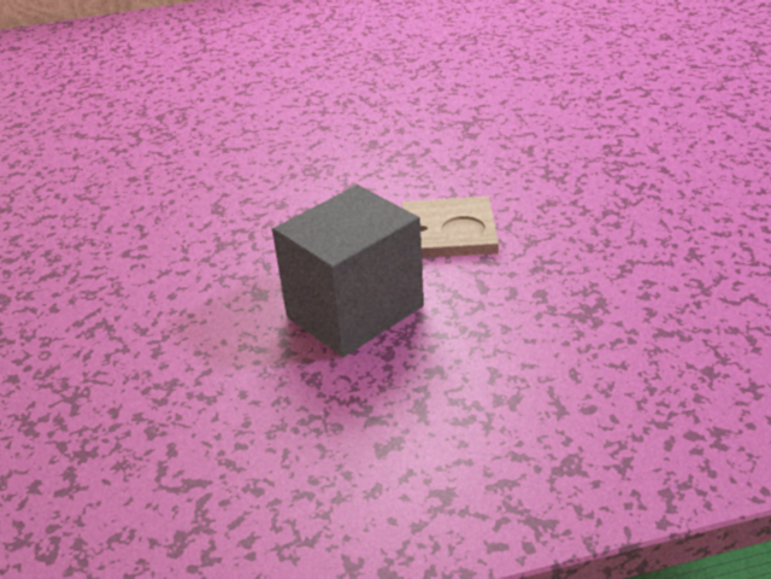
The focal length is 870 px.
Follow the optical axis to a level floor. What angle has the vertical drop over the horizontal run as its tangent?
~38 degrees
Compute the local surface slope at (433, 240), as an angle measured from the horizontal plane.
~1 degree
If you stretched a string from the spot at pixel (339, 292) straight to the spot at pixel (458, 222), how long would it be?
~189mm
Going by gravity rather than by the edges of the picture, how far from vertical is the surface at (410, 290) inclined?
~0 degrees
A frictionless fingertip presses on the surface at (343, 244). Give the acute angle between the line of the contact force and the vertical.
~0 degrees
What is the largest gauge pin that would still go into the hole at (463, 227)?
~37mm
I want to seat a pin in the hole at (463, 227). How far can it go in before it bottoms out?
~4mm
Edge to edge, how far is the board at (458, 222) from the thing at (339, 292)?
~33mm
